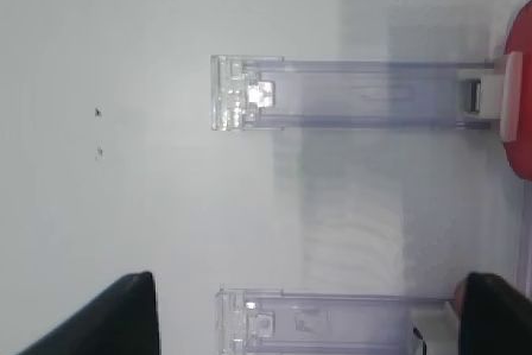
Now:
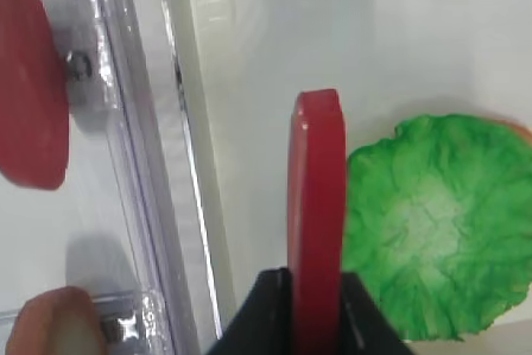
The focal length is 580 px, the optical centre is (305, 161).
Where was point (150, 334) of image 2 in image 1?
hidden
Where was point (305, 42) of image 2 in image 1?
out of view
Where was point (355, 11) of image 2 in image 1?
out of view
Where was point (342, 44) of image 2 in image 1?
out of view
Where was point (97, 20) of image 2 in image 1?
out of view
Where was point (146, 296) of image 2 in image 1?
hidden
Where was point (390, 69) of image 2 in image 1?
out of view
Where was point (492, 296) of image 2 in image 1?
out of view
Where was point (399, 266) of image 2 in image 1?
out of view
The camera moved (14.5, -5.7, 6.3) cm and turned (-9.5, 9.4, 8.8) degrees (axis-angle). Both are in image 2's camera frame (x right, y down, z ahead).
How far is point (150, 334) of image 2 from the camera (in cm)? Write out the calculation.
Match in image 1: hidden, so can't triangulate
Estimated depth ≈ 29.0 cm
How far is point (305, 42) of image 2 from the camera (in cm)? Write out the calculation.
Match in image 1: out of view, so can't triangulate
Estimated depth ≈ 25.8 cm
